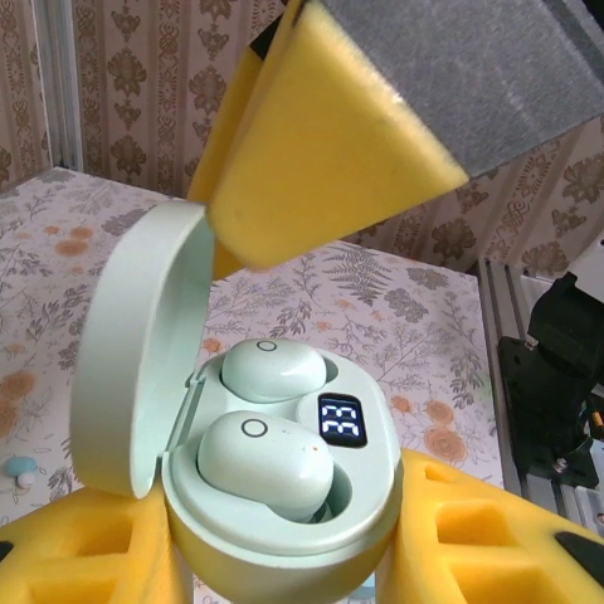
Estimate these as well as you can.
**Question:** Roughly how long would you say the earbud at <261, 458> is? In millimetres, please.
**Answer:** 20mm

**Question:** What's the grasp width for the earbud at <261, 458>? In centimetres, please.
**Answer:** 1.3cm

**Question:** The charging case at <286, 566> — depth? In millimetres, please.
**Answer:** 64mm

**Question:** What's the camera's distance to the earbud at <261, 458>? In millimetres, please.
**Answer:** 71mm

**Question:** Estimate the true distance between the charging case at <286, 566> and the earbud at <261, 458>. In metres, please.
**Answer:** 0.014m

